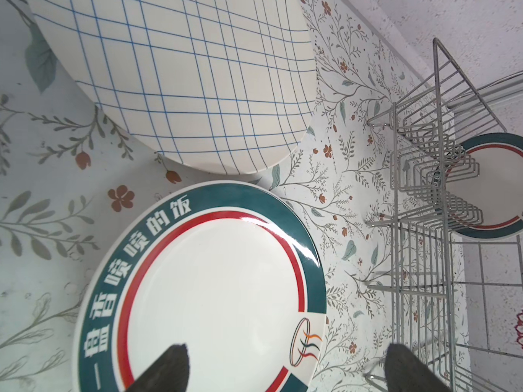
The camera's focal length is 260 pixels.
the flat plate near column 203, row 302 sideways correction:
3 inches to the left
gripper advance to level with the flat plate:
4 inches
